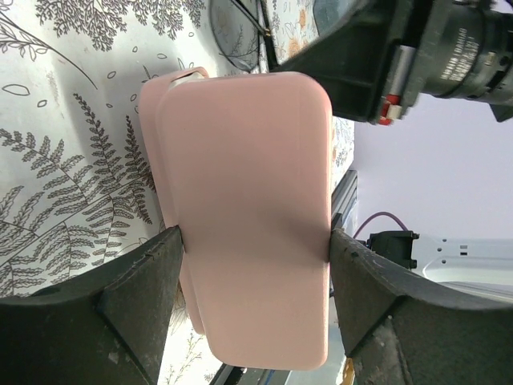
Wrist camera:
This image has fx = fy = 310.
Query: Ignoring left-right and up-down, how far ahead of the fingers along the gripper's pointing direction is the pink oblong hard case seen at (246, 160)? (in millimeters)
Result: 10 mm
